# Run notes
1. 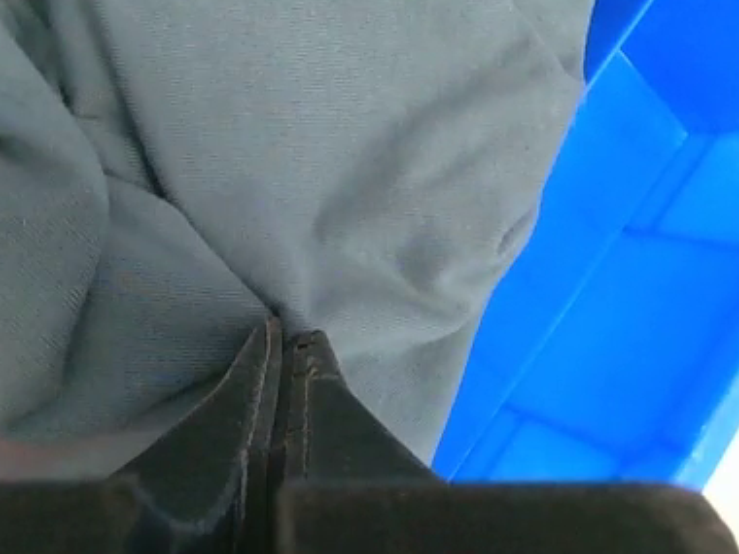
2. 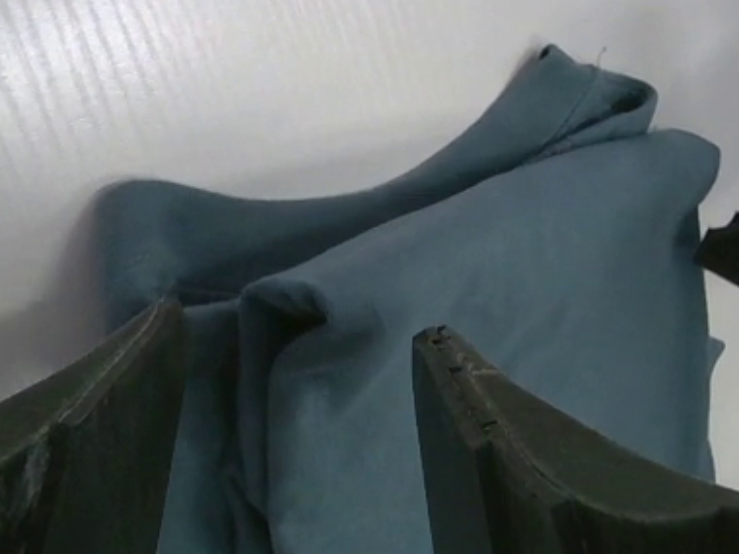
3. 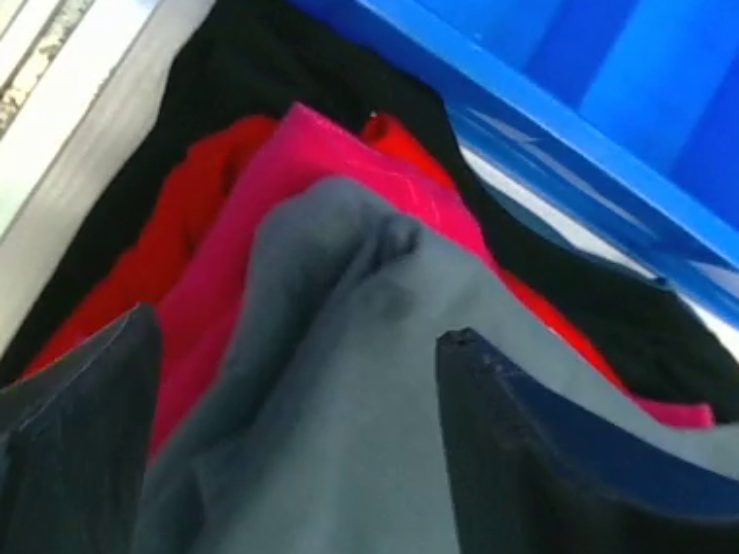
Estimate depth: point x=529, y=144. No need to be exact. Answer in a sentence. From where the picture was taken, point x=529, y=144 is about 265 mm away.
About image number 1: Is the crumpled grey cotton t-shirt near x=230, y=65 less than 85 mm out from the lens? No.
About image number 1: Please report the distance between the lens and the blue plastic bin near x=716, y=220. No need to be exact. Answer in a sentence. The blue plastic bin near x=716, y=220 has a depth from the camera of 262 mm.
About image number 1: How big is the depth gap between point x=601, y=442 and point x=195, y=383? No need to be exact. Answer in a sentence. The distance from the camera to point x=601, y=442 exceeds that to point x=195, y=383 by 106 mm.
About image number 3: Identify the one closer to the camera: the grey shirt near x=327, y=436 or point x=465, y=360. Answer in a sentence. Between the grey shirt near x=327, y=436 and point x=465, y=360, the lens is nearest to point x=465, y=360.
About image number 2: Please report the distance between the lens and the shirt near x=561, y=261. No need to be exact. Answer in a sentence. From the lens, the shirt near x=561, y=261 is about 251 mm away.
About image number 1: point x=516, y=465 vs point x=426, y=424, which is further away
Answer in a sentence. Between point x=426, y=424 and point x=516, y=465, the one that lies farther from the camera is point x=516, y=465.
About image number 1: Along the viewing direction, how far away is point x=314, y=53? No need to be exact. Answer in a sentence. The depth at point x=314, y=53 is 147 mm.
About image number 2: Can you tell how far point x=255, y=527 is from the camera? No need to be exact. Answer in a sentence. In camera coordinates, point x=255, y=527 has a depth of 187 mm.
